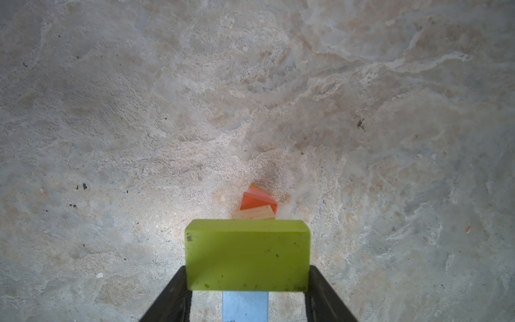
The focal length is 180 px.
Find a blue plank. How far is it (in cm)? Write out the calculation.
Location: (244, 305)
Edges: (222, 306), (268, 306)
Size in pixels = 268 - 222 = 46 px
True size: about 2.8 cm
Distance = focal length * true size / size in pixels = 180 * 2.8 / 46 = 11.0 cm
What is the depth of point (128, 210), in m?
0.21
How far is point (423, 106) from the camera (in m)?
0.20
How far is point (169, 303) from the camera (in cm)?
6.8
